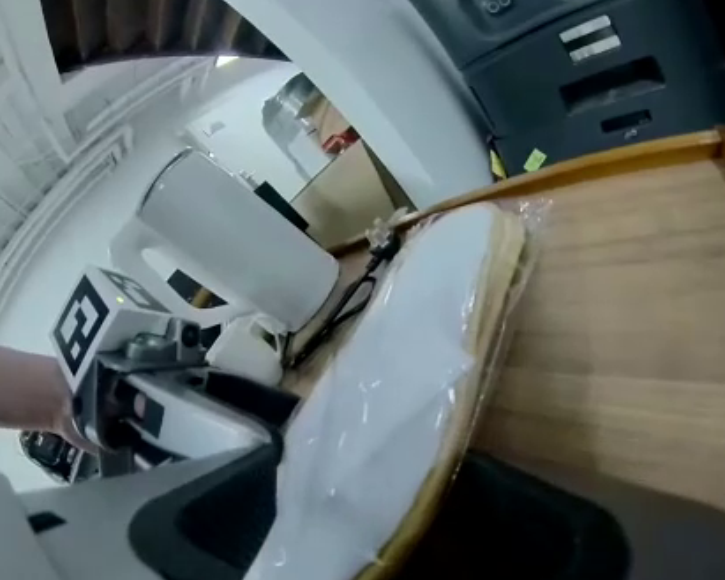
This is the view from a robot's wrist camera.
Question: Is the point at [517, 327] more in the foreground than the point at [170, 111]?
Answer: yes

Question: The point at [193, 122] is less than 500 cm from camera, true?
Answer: yes

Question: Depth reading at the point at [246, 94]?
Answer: approx. 298.6 cm

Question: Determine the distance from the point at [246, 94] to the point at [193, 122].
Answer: approx. 77.5 cm

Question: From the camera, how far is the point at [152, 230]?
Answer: approx. 26.7 cm

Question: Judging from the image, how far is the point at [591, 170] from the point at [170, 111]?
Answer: approx. 399.5 cm

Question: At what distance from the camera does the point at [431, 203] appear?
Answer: approx. 66.7 cm

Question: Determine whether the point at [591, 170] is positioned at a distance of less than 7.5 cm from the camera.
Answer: no

